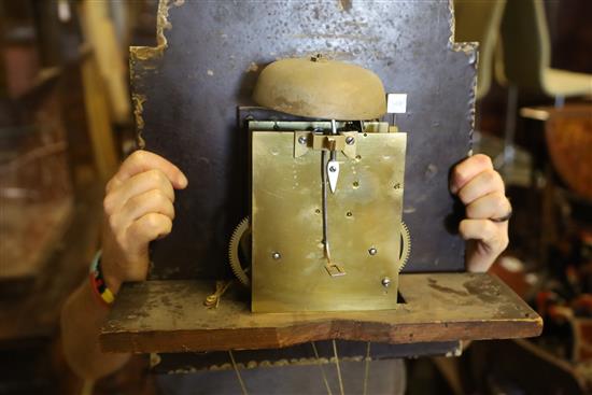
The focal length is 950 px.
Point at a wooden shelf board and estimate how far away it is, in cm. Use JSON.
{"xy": [255, 332], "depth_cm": 77.4}
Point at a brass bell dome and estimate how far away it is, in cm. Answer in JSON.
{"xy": [321, 89], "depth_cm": 72.9}
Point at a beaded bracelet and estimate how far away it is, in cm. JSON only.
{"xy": [100, 281], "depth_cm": 91.8}
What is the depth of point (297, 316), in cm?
79.7
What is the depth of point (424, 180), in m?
0.893
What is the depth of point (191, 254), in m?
0.879
